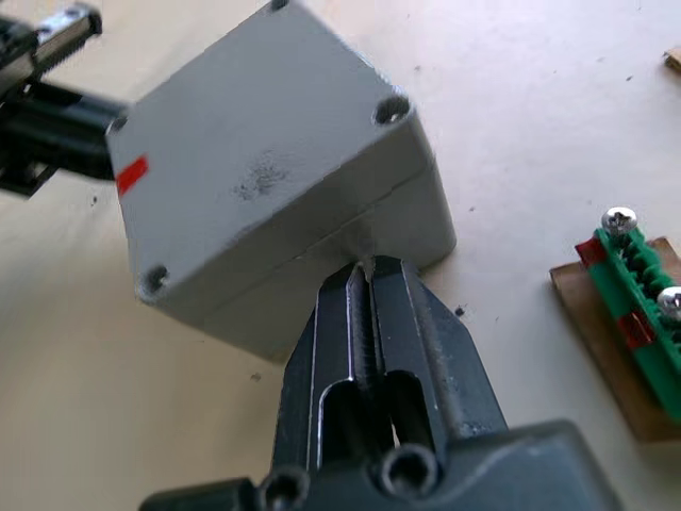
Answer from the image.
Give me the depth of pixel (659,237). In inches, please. about 4.3 inches
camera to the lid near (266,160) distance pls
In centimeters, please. about 8.9 centimeters
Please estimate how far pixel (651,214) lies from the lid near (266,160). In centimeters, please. about 10.6 centimeters
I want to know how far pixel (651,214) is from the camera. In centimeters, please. about 11.4 centimeters
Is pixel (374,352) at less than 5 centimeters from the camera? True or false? false
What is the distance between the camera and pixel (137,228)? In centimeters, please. about 9.8 centimeters
